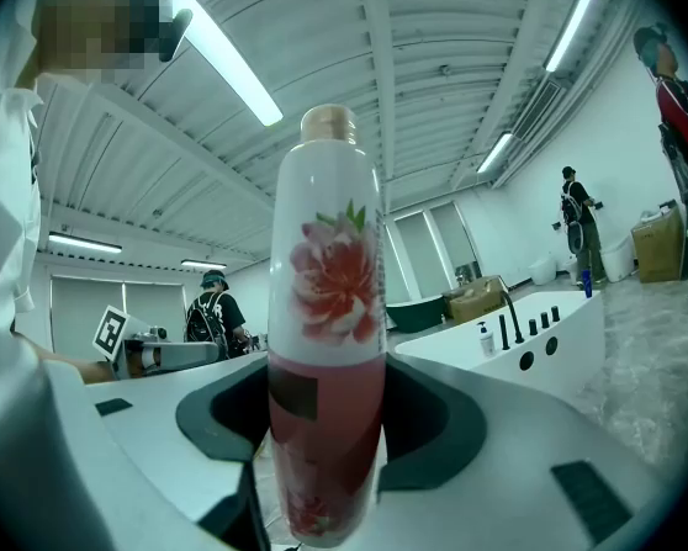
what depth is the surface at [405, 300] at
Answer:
roughly 4.59 meters
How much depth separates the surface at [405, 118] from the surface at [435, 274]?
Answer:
roughly 2.59 meters
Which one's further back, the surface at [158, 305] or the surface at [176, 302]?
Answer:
the surface at [176, 302]
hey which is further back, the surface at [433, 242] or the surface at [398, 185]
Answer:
the surface at [433, 242]
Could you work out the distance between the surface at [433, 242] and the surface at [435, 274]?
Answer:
roughly 0.81 meters
